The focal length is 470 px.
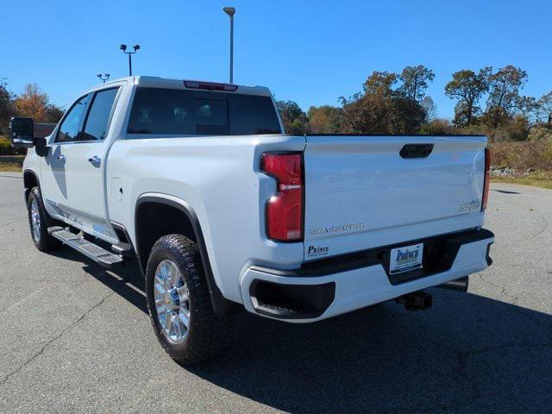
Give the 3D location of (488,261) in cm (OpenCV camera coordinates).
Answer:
(156, 40, 348)

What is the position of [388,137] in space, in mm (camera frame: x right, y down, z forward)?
(672, -415, 2824)

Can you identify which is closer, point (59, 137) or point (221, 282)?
point (221, 282)

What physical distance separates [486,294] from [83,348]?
3.73 m

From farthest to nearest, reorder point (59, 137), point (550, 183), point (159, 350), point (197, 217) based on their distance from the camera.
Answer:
point (550, 183) → point (59, 137) → point (159, 350) → point (197, 217)

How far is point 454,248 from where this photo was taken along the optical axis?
10.5 ft

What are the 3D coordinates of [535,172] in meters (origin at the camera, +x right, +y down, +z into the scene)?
(10.38, -1.36, 18.94)

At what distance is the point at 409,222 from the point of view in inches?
118

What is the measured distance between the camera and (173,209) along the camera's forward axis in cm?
337

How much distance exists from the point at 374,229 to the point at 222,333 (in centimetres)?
118

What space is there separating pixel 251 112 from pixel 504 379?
336cm

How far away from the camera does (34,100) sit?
58250 millimetres

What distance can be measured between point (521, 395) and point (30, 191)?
6.11 meters

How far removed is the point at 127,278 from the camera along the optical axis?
5.22m

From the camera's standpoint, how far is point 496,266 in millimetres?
5684

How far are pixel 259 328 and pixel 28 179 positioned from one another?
4328 millimetres

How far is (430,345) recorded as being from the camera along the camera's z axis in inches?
142

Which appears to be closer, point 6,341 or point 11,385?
point 11,385

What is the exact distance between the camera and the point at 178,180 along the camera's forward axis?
9.94 feet

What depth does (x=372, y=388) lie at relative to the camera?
2984mm

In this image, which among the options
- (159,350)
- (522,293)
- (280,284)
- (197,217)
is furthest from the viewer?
(522,293)

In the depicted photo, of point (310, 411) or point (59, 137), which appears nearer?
point (310, 411)

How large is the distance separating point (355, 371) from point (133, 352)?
1609mm
